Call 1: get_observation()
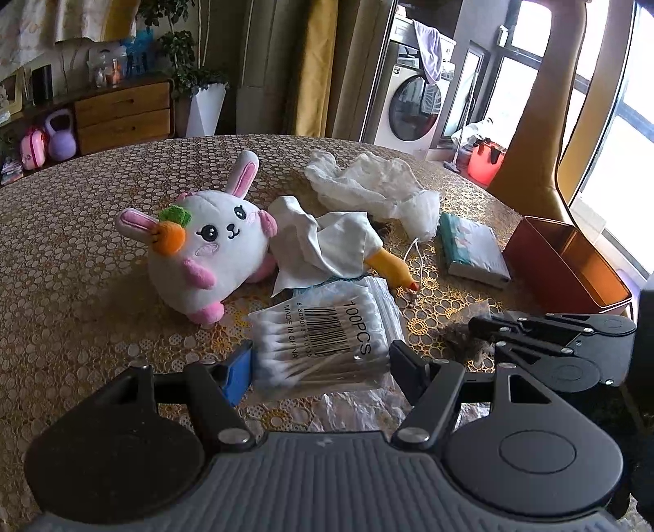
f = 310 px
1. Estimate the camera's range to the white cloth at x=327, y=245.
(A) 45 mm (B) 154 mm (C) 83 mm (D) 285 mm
(D) 285 mm
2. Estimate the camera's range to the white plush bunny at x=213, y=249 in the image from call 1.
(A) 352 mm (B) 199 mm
(B) 199 mm
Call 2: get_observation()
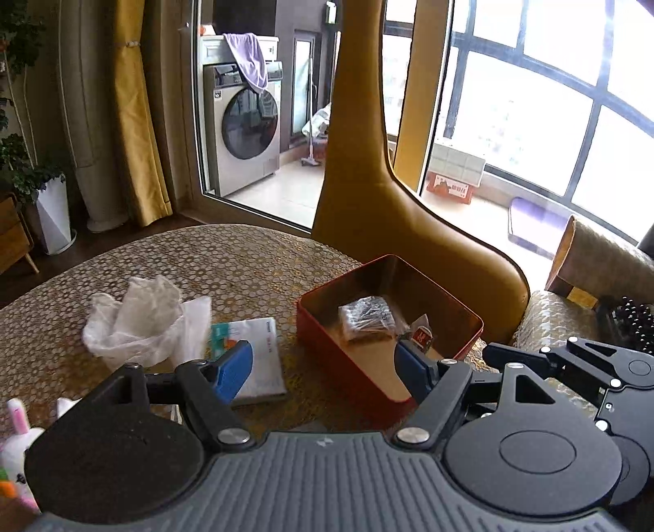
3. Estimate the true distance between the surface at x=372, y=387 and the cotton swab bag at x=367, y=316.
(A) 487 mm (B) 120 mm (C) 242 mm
(B) 120 mm
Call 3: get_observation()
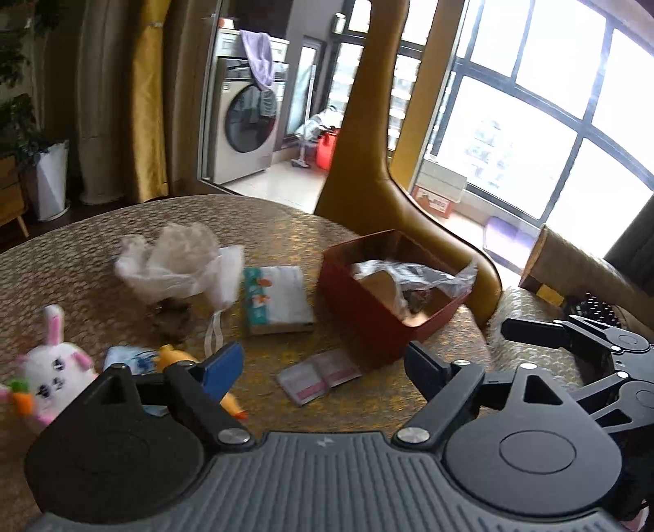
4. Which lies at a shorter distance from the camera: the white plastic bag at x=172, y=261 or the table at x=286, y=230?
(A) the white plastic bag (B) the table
(A) the white plastic bag
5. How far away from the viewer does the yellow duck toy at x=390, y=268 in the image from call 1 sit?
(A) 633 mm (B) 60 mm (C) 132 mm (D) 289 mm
(D) 289 mm
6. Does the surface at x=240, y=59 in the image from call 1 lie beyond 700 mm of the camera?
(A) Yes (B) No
(A) Yes
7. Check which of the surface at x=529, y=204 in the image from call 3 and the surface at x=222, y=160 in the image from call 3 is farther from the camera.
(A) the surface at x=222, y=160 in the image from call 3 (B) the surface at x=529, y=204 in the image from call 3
(B) the surface at x=529, y=204 in the image from call 3
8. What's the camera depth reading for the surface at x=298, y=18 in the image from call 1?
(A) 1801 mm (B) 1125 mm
(B) 1125 mm
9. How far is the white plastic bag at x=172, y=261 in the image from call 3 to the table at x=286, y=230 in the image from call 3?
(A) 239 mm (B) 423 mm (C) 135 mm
(A) 239 mm
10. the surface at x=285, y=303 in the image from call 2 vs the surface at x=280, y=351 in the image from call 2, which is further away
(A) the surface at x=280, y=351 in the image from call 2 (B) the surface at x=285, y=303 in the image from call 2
(B) the surface at x=285, y=303 in the image from call 2
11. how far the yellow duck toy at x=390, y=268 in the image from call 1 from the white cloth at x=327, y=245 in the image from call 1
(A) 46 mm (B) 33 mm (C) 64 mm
(C) 64 mm
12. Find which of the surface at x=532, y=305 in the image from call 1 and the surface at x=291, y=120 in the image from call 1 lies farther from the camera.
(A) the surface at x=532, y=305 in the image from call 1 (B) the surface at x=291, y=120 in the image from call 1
(B) the surface at x=291, y=120 in the image from call 1
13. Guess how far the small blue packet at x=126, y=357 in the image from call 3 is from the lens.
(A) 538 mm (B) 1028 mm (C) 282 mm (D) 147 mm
(C) 282 mm
